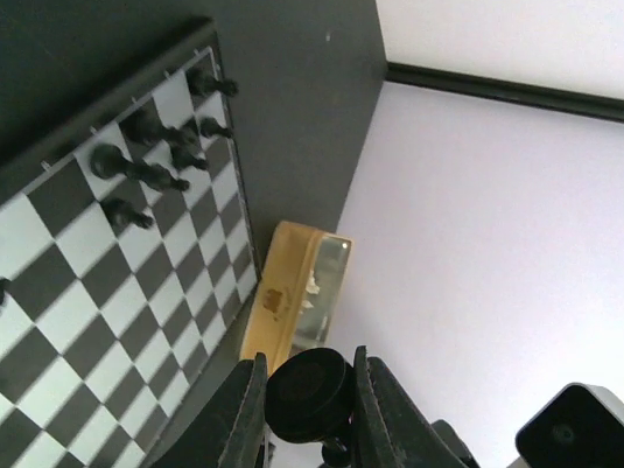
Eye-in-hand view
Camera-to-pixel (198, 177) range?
13.1 inches
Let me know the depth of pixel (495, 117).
32.8 inches
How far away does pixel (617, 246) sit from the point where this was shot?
29.2 inches
